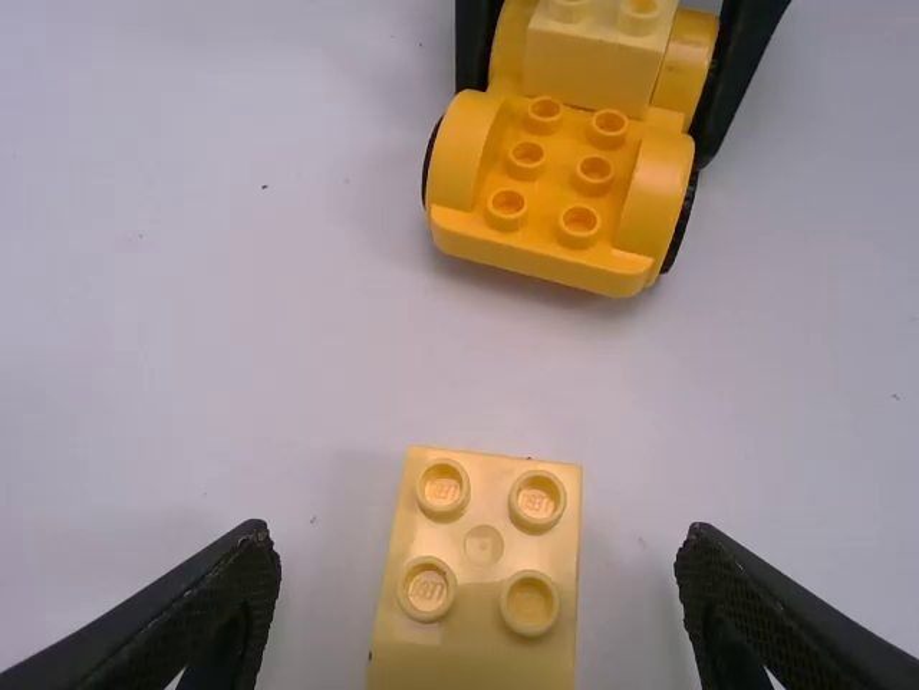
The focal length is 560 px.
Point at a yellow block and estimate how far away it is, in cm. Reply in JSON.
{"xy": [477, 610], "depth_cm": 8.7}
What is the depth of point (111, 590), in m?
0.108
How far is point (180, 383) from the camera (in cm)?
12.9
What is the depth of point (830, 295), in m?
0.139
